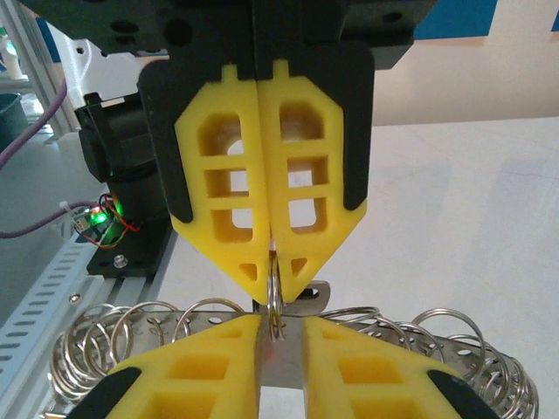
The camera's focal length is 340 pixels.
Who's farther from the camera here, pixel (484, 133) or pixel (520, 198)?

pixel (484, 133)

Range to pixel (452, 214)?

about 39.3 centimetres

Could you check which is nearer to the camera, pixel (283, 276) or pixel (99, 52)?

pixel (283, 276)

How long would a straight line from pixel (452, 214) to pixel (283, 276) be?

about 35.7 centimetres

Please give distance of pixel (93, 14) from pixel (520, 198).

about 47.2 centimetres

